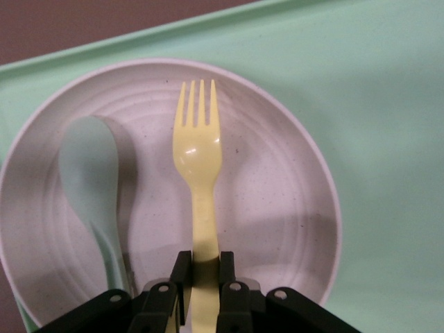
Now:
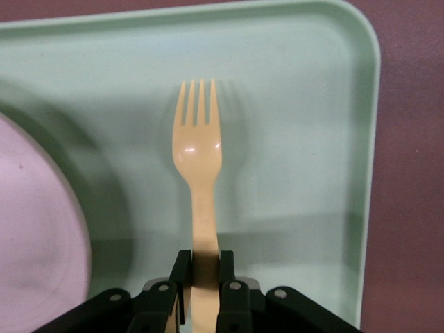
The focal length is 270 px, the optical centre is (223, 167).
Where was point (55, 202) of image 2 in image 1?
[272, 182]
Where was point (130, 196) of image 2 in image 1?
[347, 166]
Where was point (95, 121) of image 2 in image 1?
[312, 92]
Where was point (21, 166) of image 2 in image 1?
[238, 150]
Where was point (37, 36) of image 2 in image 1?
[257, 18]
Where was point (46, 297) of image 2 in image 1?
hidden
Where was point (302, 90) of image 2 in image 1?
out of view
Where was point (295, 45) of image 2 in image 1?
out of view
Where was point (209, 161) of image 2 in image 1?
moved
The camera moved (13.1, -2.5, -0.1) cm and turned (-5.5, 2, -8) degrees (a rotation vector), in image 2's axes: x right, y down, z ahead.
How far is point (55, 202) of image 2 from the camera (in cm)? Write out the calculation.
In image 1: (272, 182)
Lens distortion: small
With the camera's turn undone = (272, 182) rotated by (5.5, -2, 8) degrees = (262, 162)
Shift in x = 262 - 55 = 207 px
Pixels from centre = 262 - 223 = 39 px
Depth = (focal length * move right - pixels from centre * move ahead) / shift = (270 * 13.1 - 39 * (-0.1)) / 207 = (3537 - (-3.9)) / 207 = 3540.9 / 207 = 17.1 cm
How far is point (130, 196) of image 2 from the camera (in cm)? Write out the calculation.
In image 1: (347, 166)
Lens distortion: small
With the camera's turn undone = (347, 166) rotated by (5.5, -2, 8) degrees = (337, 157)
Shift in x = 337 - 130 = 207 px
Pixels from centre = 337 - 223 = 114 px
Depth = (focal length * move right - pixels from centre * move ahead) / shift = (270 * 13.1 - 114 * (-0.1)) / 207 = (3537 - (-11.4)) / 207 = 3548.4 / 207 = 17.1 cm
